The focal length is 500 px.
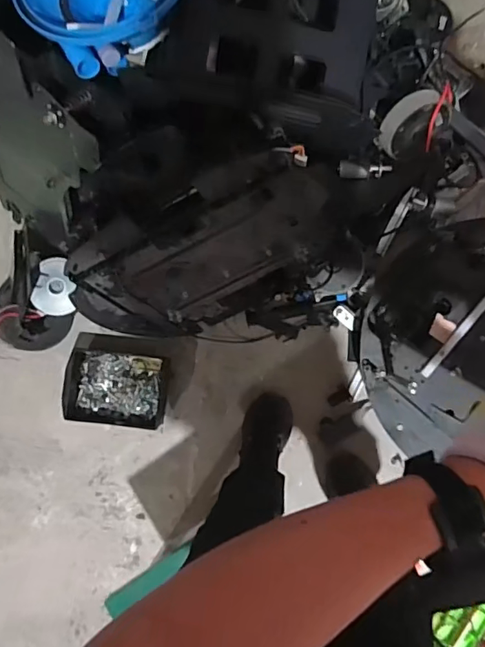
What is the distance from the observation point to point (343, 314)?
1211 millimetres

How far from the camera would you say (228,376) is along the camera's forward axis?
126.8 cm

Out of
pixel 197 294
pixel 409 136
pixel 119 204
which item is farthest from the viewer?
pixel 197 294

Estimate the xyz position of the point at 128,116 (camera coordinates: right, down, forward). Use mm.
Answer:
(-188, -341, 792)

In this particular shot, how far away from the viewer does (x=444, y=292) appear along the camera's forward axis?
112.3 centimetres

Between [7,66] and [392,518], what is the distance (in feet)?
2.722

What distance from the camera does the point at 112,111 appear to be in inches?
31.49

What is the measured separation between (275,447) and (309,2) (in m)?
0.977

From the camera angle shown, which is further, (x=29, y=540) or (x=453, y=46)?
(x=29, y=540)

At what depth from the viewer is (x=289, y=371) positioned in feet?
4.108

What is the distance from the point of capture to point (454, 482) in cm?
33.3

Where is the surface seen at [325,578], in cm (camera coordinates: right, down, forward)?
(5.1, 15.2, 31.8)

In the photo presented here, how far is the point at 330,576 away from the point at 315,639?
0.111 feet

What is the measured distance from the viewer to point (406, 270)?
1161 millimetres

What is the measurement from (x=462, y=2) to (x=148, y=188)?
987 millimetres

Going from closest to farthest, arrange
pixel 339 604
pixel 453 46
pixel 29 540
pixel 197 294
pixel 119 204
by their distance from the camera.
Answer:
pixel 339 604, pixel 119 204, pixel 197 294, pixel 453 46, pixel 29 540

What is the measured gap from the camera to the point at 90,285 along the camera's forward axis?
0.927 metres

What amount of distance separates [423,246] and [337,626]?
96.2 centimetres

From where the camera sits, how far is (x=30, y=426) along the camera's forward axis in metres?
1.297

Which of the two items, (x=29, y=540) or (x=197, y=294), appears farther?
(x=29, y=540)

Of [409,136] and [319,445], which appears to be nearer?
[409,136]

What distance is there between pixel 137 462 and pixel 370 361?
2.056ft

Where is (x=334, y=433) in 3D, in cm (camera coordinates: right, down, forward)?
(22.4, 26.1, 123.3)
